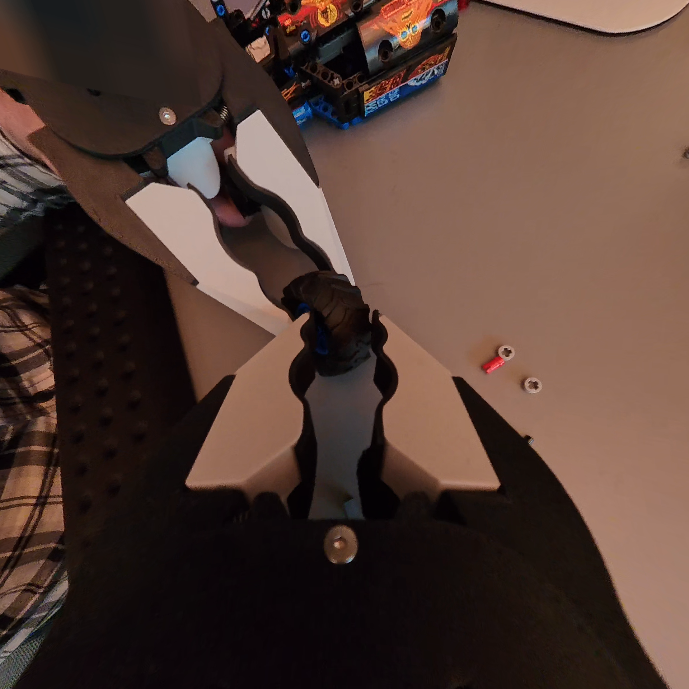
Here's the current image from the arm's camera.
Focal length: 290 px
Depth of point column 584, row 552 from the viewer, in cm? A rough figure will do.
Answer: That's 5 centimetres.
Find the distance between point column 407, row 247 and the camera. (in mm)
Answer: About 185 millimetres.
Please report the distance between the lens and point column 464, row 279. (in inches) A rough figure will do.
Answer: I'd estimate 7 inches.
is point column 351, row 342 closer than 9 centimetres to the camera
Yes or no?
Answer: No.
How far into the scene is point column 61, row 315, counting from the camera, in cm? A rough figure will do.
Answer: That's 23 centimetres.
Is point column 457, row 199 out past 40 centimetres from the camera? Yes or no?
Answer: No.
